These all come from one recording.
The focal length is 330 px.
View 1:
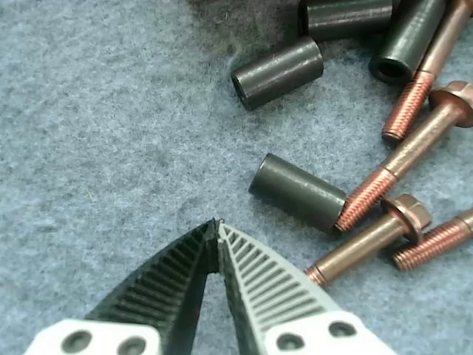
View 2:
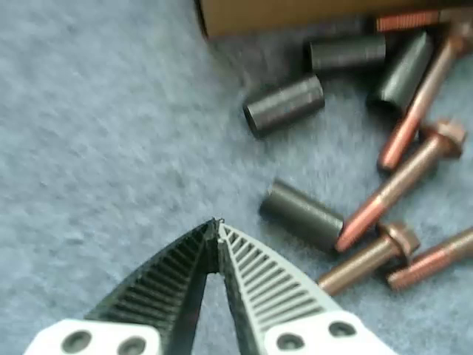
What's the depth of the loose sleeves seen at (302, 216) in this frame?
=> Depth: 5.5 inches.
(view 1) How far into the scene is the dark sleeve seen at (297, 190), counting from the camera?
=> Approximately 4.9 inches.
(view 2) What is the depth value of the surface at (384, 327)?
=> Roughly 5.7 inches from the viewpoint.
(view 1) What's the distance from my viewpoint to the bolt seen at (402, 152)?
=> I'd say 5.1 inches.
